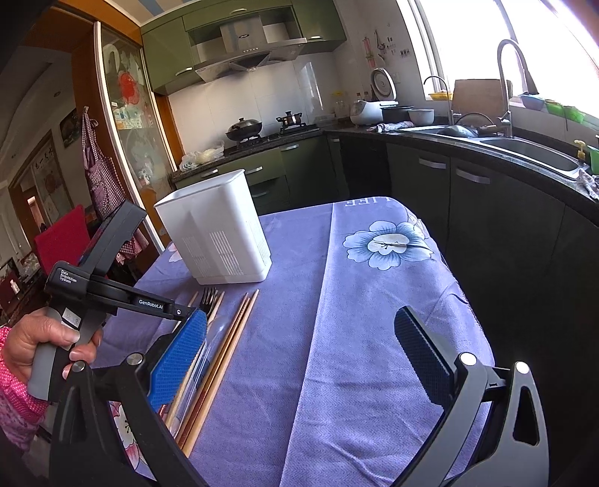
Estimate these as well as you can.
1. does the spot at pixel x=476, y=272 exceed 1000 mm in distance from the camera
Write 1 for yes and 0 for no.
0
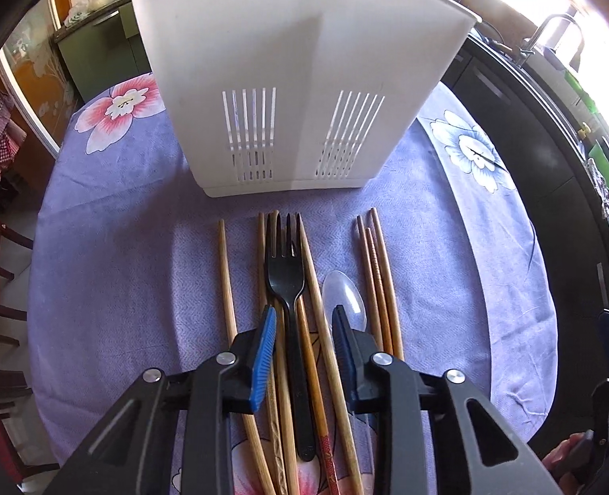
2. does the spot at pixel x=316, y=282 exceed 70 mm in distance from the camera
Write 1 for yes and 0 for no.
1
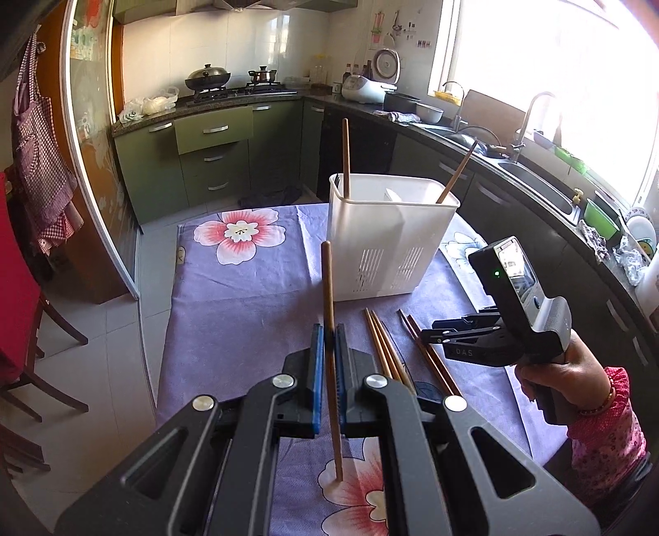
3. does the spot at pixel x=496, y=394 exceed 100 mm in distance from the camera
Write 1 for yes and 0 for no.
1
